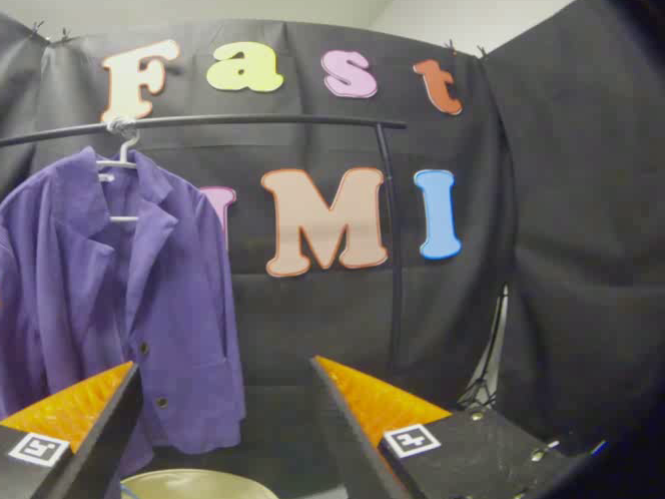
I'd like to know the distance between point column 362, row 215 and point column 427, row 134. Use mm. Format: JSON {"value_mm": 427}
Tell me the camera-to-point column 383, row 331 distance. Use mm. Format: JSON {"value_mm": 912}
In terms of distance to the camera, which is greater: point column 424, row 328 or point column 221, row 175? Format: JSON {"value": "point column 424, row 328"}
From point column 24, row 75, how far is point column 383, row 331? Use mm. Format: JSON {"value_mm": 1432}
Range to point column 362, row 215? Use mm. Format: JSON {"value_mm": 899}
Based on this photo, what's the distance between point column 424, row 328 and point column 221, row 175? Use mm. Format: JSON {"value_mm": 778}
